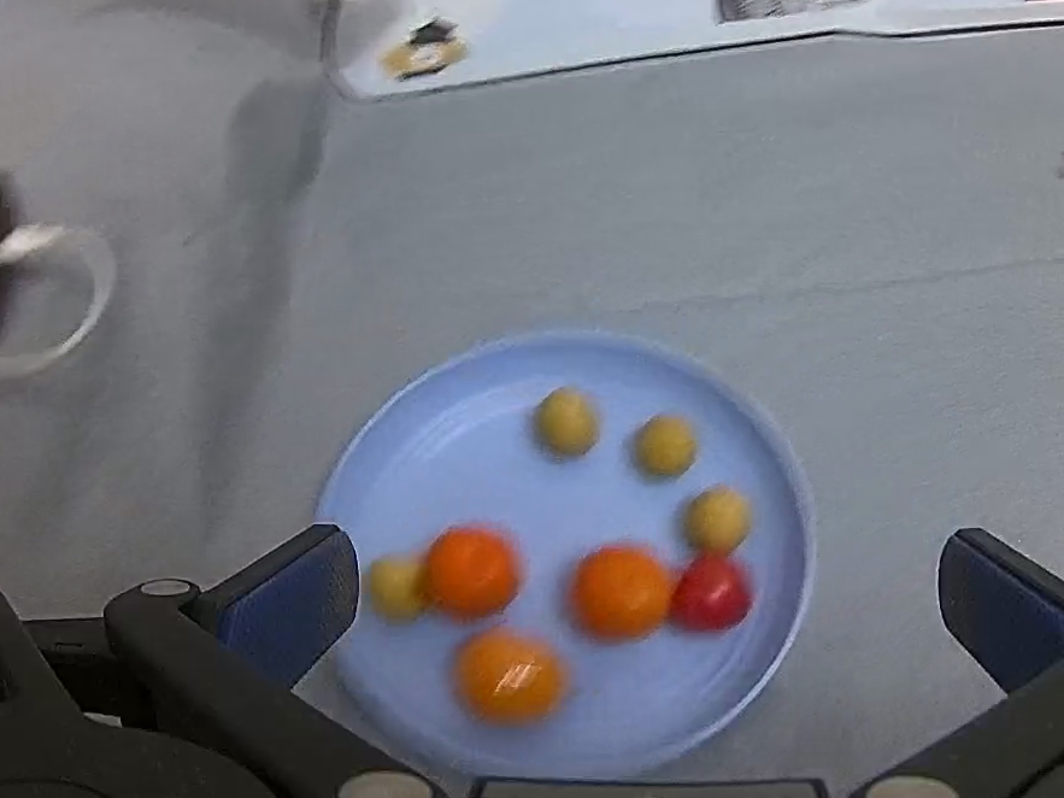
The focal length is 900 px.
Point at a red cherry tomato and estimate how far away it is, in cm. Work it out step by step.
Position in the image: (710, 598)
Opposite edges: (705, 631), (720, 555)
Apparent span = √((720 - 705)² + (631 - 555)²) = 77 px
Actual span ≈ 3.0 cm
Distance = focal length × actual span / apparent span = 900 × 3.0 / 77 = 35.1 cm
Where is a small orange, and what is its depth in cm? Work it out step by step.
Position in the image: (469, 565)
Opposite edges: (424, 573), (521, 573)
Apparent span = 521 - 424 = 97 px
Actual span ≈ 3.7 cm
Distance = focal length × actual span / apparent span = 900 × 3.7 / 97 = 34.3 cm
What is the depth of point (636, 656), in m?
0.33
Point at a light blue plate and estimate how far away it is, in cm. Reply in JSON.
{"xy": [448, 451], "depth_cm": 38.3}
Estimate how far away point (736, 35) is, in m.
0.60
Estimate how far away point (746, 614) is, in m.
0.33
